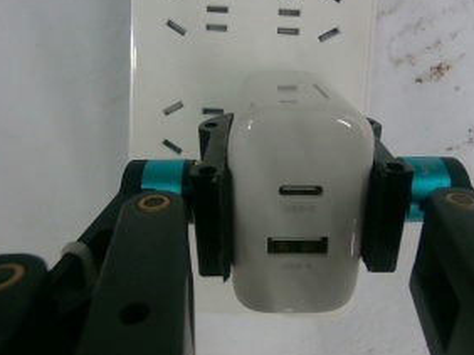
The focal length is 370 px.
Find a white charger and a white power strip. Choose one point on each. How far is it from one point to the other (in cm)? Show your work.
White charger: at (300, 145), depth ≈ 8.0 cm
White power strip: at (236, 19), depth ≈ 12.8 cm
Offset across the image ≈ 5.0 cm
Depth offset = 12.8 - 8.0 = 4.8 cm
Distance = √(offset across the image² + depth offset²) = √(5.0² + 4.8²) = 6.9 cm
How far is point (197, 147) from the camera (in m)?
0.133
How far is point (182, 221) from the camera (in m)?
0.069
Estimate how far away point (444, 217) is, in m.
0.068
